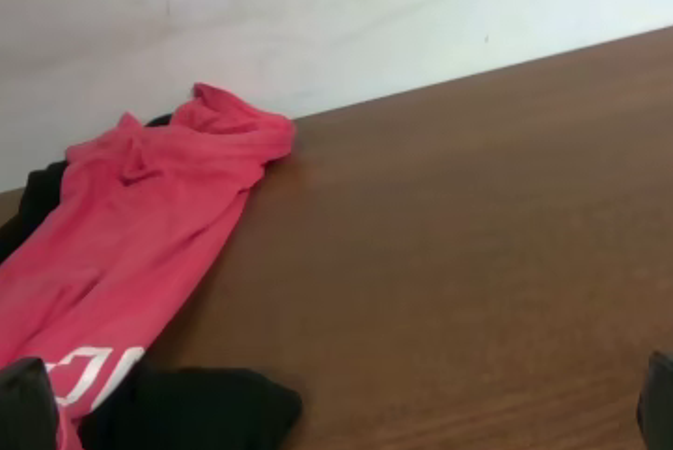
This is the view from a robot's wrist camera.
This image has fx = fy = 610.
required lateral move for the black garment at column 187, row 432 ... Left.
fingertip plane to the black garment at column 187, row 432 ... 13.7 cm.
hand-cam up/down offset from the gripper axis to the black garment at column 187, row 432 ... Down 17.0 cm.
